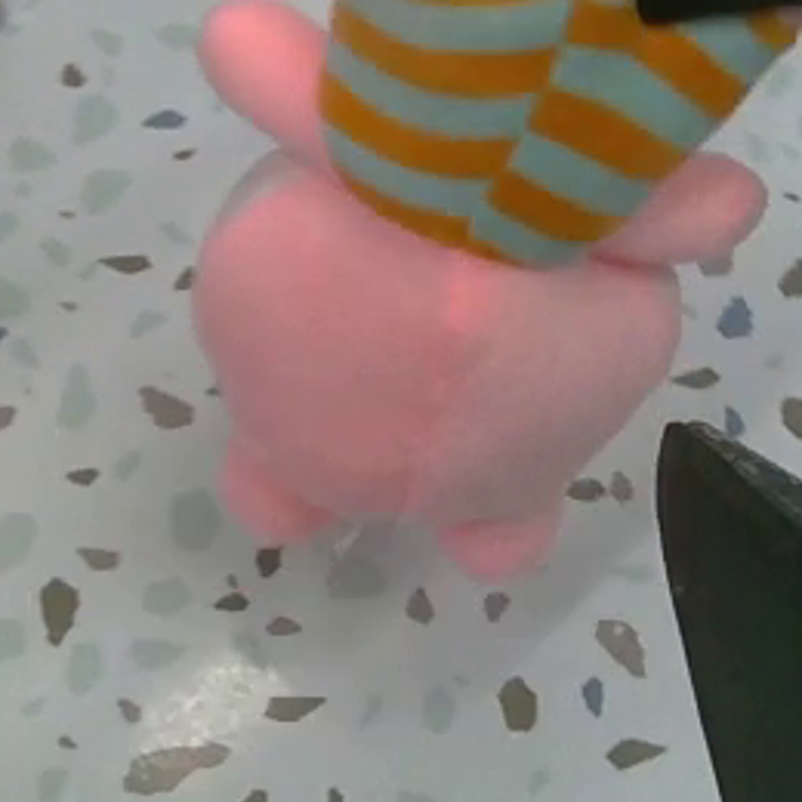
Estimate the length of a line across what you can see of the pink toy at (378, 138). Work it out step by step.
Actual span ≈ 12.3 cm
Edge pixels: (204, 28), (676, 326)
Span in pixels = √((676 − 204)² + (326 − 28)²) = 558 px
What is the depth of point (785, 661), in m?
0.105
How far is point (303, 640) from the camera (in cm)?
37.7
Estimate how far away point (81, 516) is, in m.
0.390
